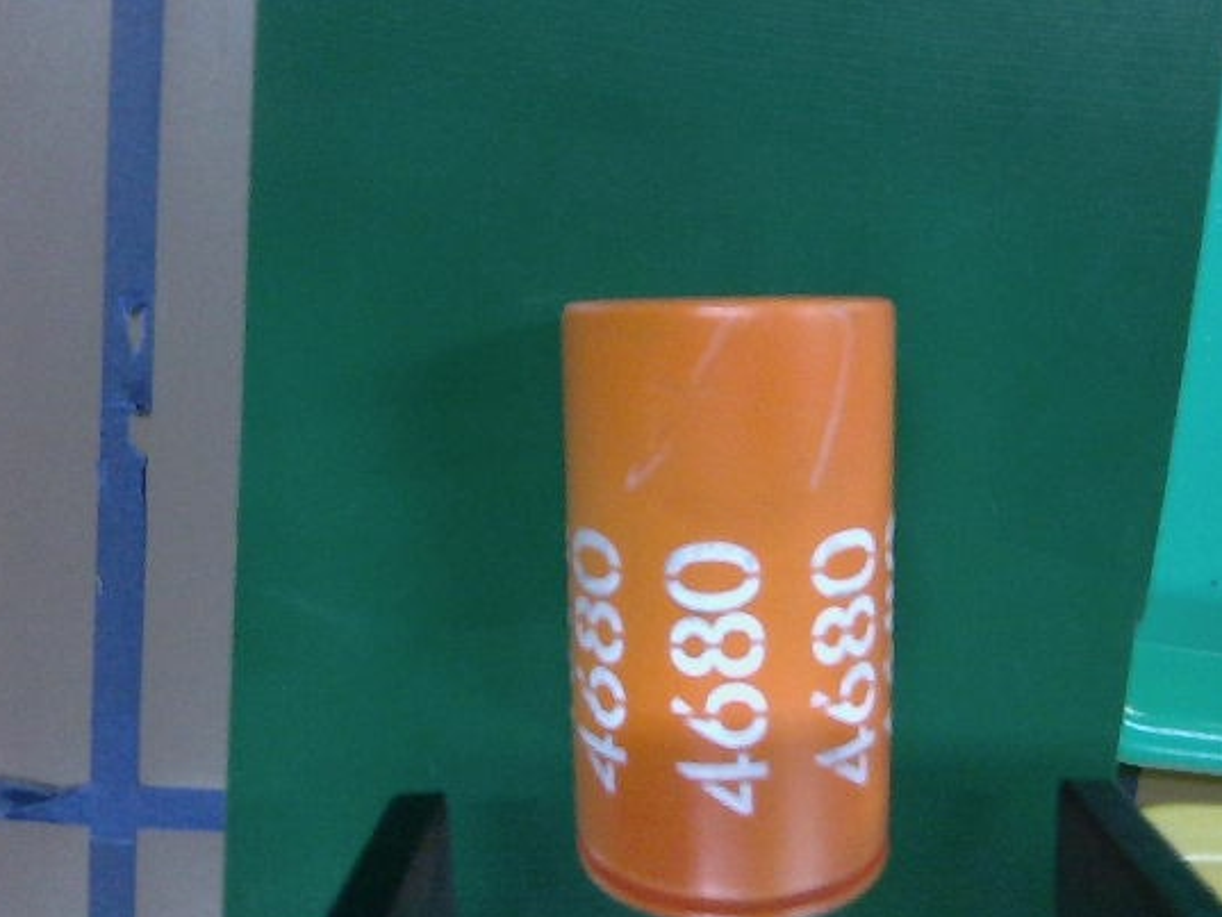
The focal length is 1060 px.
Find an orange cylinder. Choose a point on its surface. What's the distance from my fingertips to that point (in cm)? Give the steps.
Where the fingertips would meet: at (747, 815), depth ≈ 16.0 cm
Orange cylinder: at (727, 422), depth ≈ 12.6 cm
Ahead = object depth - fingertip depth = 12.6 - 16.0 = -3.4 cm
Right of the fingertips ≈ -0.5 cm
Down from the fingertips ≈ -5.9 cm
Distance = √(ahead² + right² + down²) = √((-3.4)² + (-0.5)² + (-5.9)²) = 6.8 cm
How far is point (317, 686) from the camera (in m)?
0.164
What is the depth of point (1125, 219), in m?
0.171
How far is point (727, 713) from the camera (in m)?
0.130
